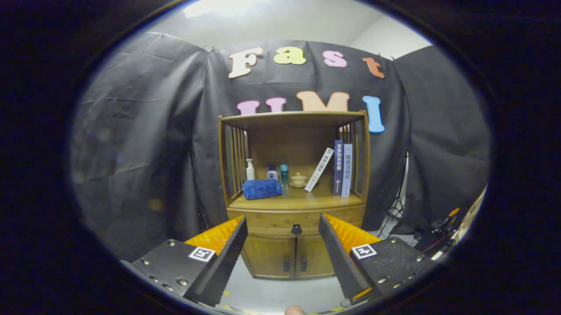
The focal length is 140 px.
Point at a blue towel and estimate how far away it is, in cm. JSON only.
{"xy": [265, 188], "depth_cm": 61.6}
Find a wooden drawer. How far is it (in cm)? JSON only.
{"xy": [269, 223], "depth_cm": 49.9}
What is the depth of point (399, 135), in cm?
82.7
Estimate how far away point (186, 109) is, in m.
0.684
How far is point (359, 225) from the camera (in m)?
0.478
